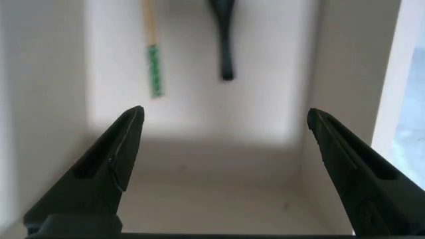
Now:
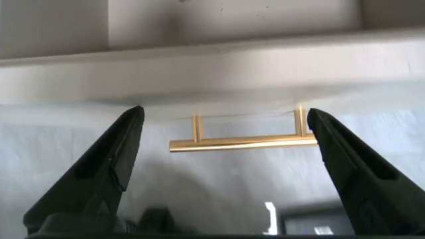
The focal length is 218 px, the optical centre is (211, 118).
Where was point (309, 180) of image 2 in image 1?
[248, 141]
